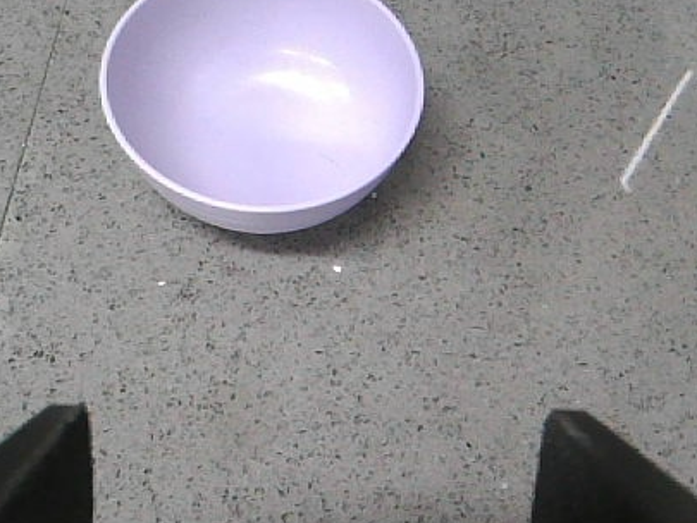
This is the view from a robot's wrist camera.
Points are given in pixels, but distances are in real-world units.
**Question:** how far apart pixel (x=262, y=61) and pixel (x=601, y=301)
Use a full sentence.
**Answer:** Going straight from pixel (x=262, y=61) to pixel (x=601, y=301) covers 19.0 cm.

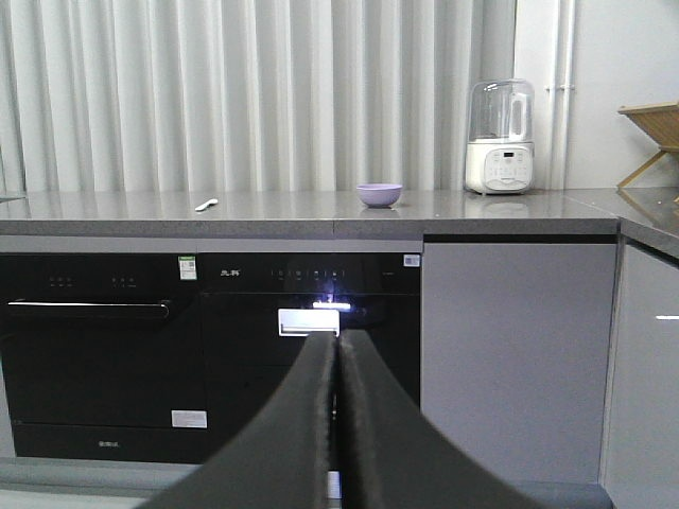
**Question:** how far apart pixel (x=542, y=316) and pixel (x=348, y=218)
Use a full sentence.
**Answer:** Going straight from pixel (x=542, y=316) to pixel (x=348, y=218) covers 54.2 cm.

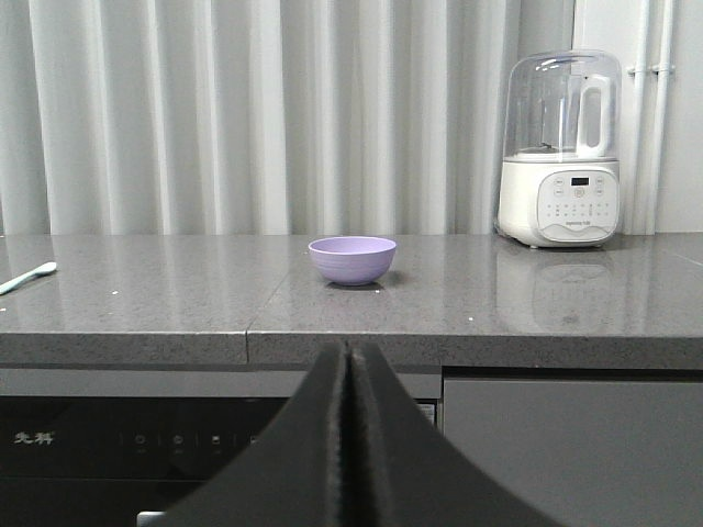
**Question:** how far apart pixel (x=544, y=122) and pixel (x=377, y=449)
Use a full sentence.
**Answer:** Going straight from pixel (x=544, y=122) to pixel (x=377, y=449) covers 110.1 cm.

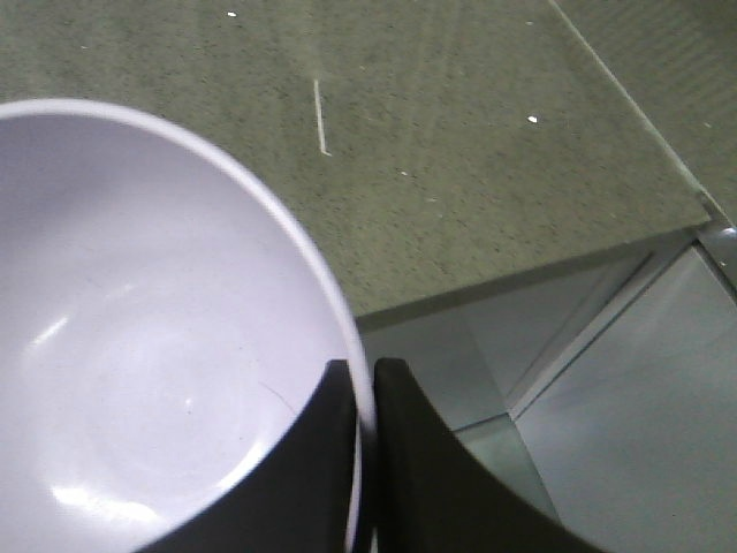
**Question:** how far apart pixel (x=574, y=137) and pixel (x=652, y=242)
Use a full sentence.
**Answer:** Going straight from pixel (x=574, y=137) to pixel (x=652, y=242) covers 12.0 cm.

